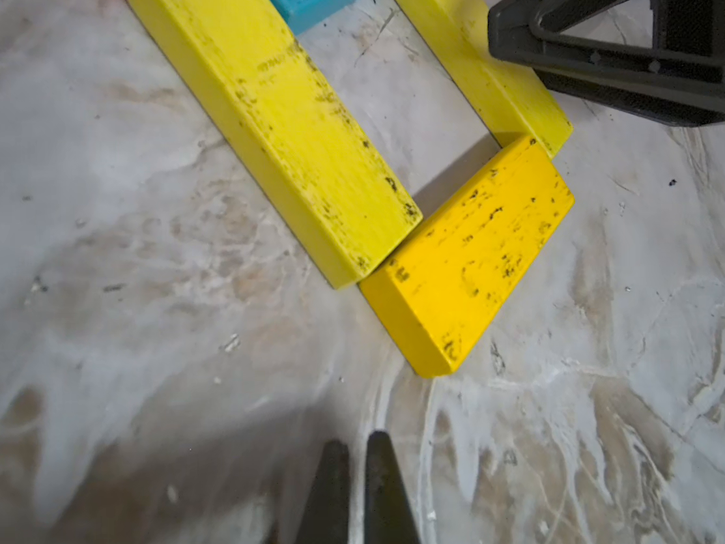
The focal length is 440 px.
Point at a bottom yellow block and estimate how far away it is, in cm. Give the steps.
Position in the image: (446, 281)
Edges: (435, 213), (511, 291)
Apparent size = √((511 − 435)² + (291 − 213)²) = 109 px
Physical size ≈ 3.1 cm
Depth = focal length × physical size ÷ apparent size = 440 × 3.1 ÷ 109 = 12.5 cm
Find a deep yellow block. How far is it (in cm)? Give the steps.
Position in the image: (199, 1)
Edges: (225, 135), (317, 69)
Apparent size = √((317 − 225)² + (135 − 69)²) = 113 px
Physical size ≈ 3.0 cm
Depth = focal length × physical size ÷ apparent size = 440 × 3.0 ÷ 113 = 11.7 cm
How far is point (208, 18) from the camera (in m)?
0.106
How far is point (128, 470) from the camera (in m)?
0.081
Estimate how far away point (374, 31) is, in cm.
16.0
